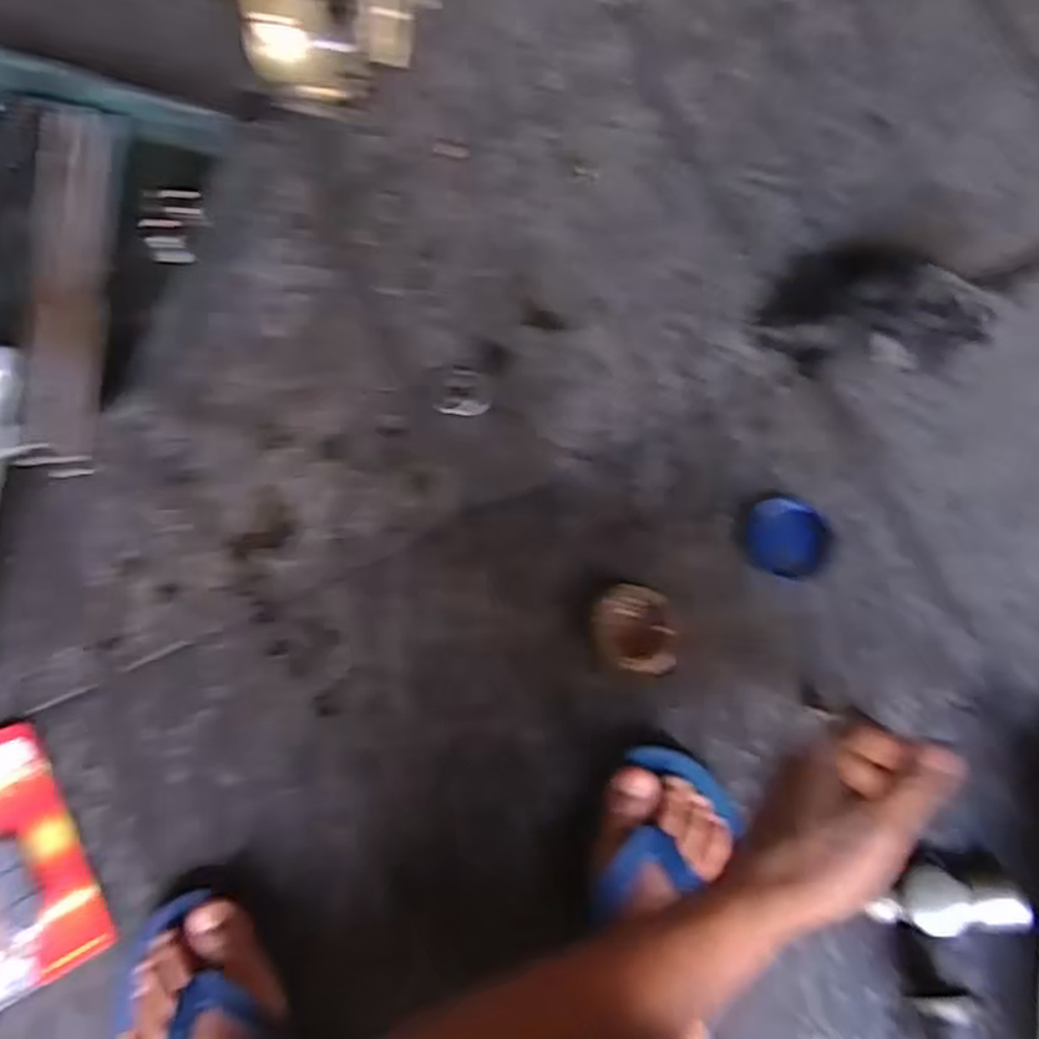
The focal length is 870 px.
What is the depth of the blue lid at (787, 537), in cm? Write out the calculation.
Edge pixels: (739, 538), (835, 538)
True size ~ 7.2 cm
Apparent size = 835 - 739 = 96 px
Distance = focal length * true size / apparent size = 870 * 7.2 / 96 = 65.2 cm
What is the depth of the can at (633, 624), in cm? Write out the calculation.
Edge pixels: (633, 583), (633, 675)
True size ~ 6.7 cm
Apparent size = 675 - 583 = 92 px
Distance = focal length * true size / apparent size = 870 * 6.7 / 92 = 63.4 cm
